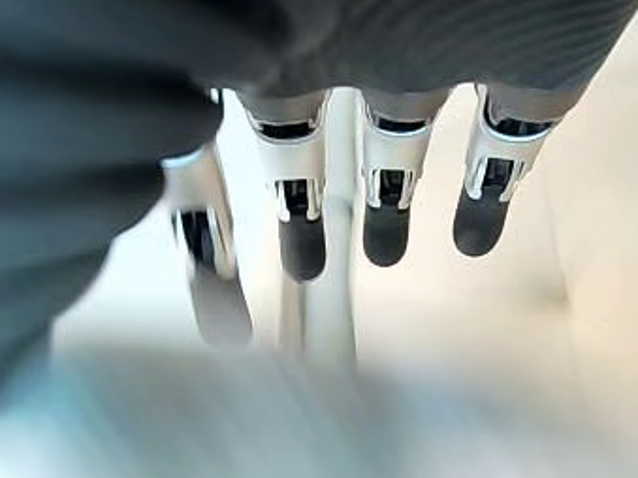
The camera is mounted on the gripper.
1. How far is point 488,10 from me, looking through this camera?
7.5 cm, roughly.
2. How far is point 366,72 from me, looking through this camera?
9.1 cm, roughly.
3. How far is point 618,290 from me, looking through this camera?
36.8 cm, roughly.
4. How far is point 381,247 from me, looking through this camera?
20.2 cm, roughly.
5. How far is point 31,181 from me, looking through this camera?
6.6 cm, roughly.
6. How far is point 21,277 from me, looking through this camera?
11.8 cm, roughly.
